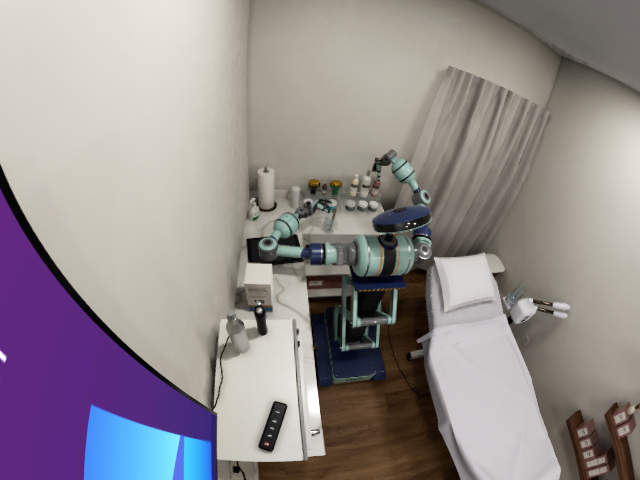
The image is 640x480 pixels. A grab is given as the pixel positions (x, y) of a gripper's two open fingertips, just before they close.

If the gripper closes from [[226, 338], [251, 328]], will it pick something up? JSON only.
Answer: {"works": false, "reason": "misses"}

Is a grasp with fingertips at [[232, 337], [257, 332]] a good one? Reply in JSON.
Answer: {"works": false, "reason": "misses"}

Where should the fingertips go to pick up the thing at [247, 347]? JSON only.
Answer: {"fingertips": [[220, 323], [244, 318]]}

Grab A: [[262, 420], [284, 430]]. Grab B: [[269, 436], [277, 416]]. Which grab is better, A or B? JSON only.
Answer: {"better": "A", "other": "too_narrow"}

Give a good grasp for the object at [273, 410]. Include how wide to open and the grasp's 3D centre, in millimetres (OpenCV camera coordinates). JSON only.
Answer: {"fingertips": [[261, 422], [284, 430]], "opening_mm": 66, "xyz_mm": [-127, 506, 578]}

